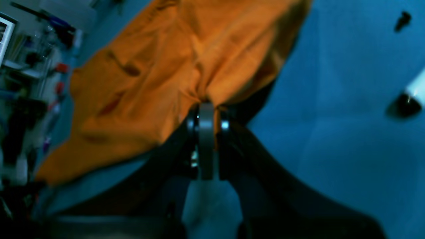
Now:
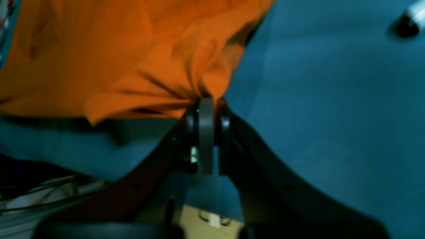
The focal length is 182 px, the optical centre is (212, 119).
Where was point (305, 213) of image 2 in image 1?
on the gripper
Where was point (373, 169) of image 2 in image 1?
out of view
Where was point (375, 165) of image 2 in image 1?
out of view
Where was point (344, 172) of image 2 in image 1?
out of view
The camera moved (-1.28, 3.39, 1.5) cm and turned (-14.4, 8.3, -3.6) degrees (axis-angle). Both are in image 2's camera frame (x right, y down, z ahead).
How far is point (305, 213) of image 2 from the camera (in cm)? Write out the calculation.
Match in image 1: it moves with the camera, so can't triangulate
Estimated depth ≈ 4.8 cm
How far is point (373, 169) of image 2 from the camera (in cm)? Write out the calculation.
Match in image 1: out of view, so can't triangulate
Estimated depth ≈ 12.7 cm
